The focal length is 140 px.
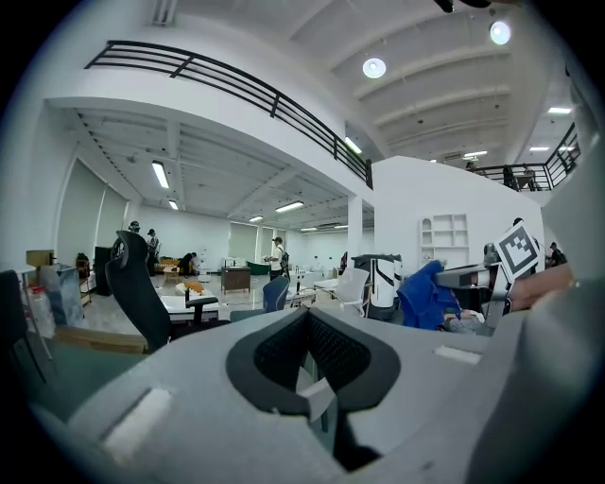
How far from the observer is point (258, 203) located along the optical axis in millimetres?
4615

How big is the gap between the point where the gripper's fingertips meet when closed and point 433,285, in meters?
0.249

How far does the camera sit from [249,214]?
5.209 m

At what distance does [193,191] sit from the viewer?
3.430 meters

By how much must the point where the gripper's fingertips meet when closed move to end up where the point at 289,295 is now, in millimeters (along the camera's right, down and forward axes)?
(-209, 713, 1770)

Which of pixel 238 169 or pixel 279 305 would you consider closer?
pixel 279 305

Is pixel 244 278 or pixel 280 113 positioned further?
pixel 244 278

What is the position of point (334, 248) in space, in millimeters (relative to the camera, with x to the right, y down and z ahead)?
(1251, 364, 5945)

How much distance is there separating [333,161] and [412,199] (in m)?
2.166

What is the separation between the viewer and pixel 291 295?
1.877m

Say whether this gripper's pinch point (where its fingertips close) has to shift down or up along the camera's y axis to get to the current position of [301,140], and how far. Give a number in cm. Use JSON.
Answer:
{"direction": "up", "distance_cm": 153.1}

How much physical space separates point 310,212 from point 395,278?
11.051ft

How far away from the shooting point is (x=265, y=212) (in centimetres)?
524.0

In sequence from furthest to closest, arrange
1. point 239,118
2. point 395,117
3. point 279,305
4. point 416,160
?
point 395,117, point 416,160, point 239,118, point 279,305

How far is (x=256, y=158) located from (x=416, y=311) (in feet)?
8.920

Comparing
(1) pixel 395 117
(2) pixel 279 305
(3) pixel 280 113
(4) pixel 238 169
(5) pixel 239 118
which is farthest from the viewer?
(1) pixel 395 117

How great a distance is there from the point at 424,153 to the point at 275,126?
22.867 ft

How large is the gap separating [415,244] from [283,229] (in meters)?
4.664

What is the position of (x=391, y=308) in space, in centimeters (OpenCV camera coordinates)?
(141.9, 112.6, 198.8)

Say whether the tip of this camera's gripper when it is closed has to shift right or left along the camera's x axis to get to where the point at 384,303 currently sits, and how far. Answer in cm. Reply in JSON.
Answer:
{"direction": "right", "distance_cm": 125.8}

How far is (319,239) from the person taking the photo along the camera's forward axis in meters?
6.241

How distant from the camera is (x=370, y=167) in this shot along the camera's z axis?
3840 mm

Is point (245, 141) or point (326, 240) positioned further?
point (326, 240)

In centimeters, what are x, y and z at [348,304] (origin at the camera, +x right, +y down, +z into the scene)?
(44.9, 67.0, 135.9)

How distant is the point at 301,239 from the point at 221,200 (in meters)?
3.553

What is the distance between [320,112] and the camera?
254.1 centimetres

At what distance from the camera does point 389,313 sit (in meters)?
1.954
